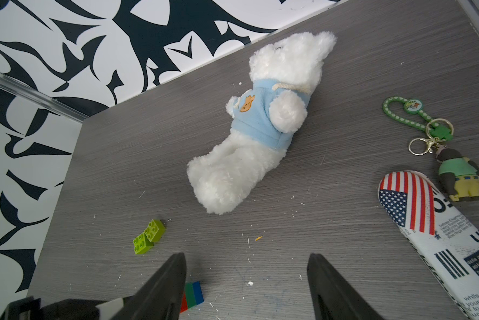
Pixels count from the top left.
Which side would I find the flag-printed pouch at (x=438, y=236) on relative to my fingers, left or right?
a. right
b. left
a
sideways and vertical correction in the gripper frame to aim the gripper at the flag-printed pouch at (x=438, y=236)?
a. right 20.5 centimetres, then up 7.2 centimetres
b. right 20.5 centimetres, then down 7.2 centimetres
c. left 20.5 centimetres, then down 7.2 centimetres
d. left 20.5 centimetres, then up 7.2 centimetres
b
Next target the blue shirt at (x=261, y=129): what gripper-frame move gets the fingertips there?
right 1.4 centimetres, then up 0.3 centimetres, then forward 19.8 centimetres
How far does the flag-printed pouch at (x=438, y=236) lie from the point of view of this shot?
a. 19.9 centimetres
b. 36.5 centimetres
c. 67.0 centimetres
a
